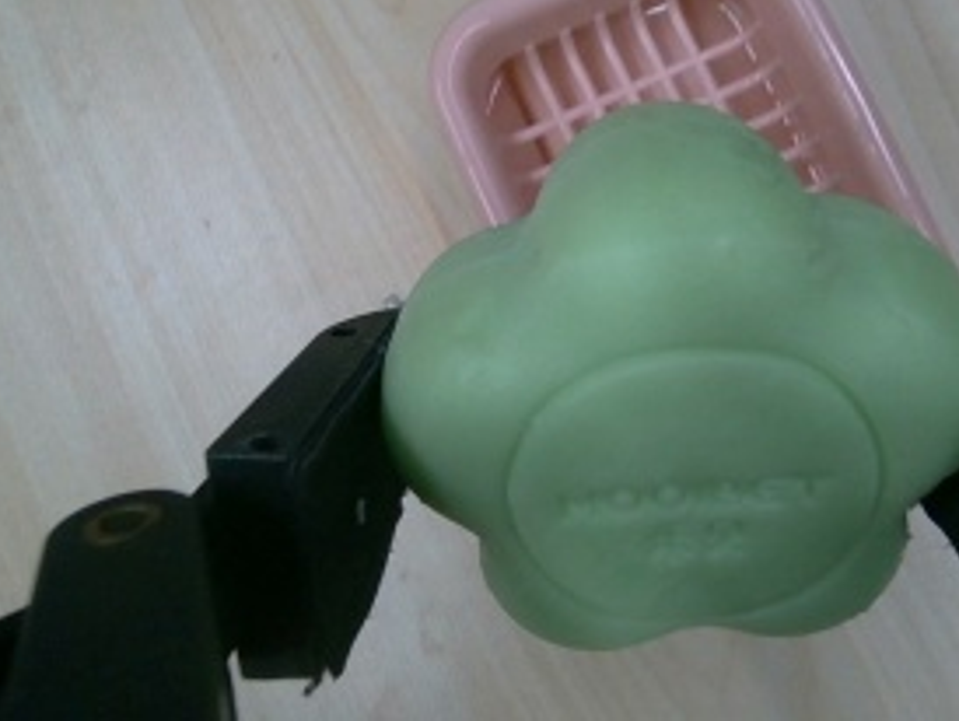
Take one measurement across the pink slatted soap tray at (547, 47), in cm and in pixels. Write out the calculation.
True span ~ 8.8 cm
Edge pixels: (435, 58), (855, 77)
Span in the image = sqrt((855 - 435)**2 + (77 - 58)**2) = 420 px
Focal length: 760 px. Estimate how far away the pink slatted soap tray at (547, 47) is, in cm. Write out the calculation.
Distance = focal length * true span / span in the image = 760 * 8.8 / 420 = 15.9 cm
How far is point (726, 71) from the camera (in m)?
0.173
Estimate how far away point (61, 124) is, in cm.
18.7
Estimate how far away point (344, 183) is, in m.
0.188
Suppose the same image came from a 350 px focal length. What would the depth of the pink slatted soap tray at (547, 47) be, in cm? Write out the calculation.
Distance = focal length * true span / span in the image = 350 * 8.8 / 420 = 7.3 cm
